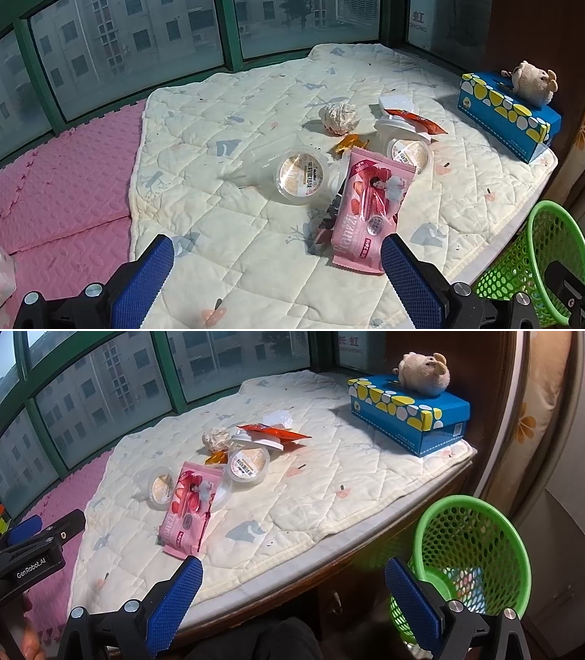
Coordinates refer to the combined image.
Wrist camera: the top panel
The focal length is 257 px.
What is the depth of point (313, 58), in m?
0.739
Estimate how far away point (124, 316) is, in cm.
6.1
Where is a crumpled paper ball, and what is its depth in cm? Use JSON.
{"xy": [339, 119], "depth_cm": 39.8}
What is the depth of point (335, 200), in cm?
29.0
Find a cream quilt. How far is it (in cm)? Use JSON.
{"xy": [233, 255], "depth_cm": 27.0}
